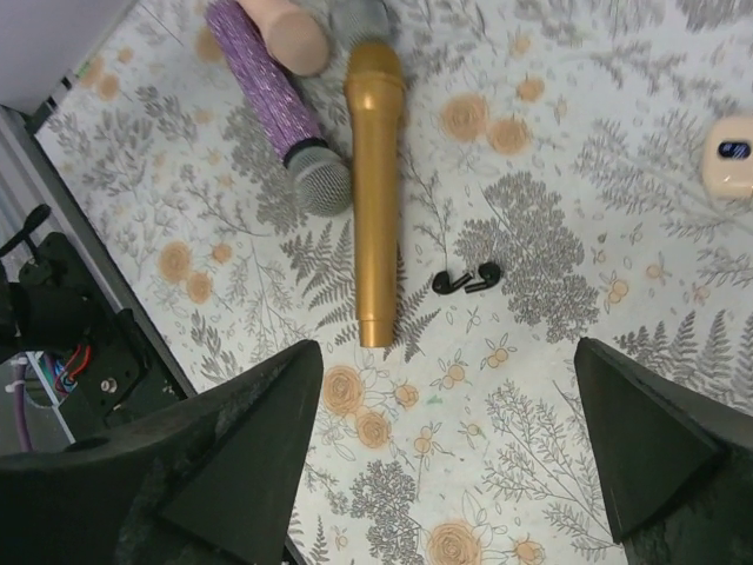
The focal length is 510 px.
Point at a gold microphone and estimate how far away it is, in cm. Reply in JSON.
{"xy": [373, 188], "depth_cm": 38.3}
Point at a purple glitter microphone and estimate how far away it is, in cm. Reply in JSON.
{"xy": [282, 112], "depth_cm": 40.6}
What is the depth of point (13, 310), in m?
0.42
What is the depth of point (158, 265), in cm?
48.6
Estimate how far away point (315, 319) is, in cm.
42.5
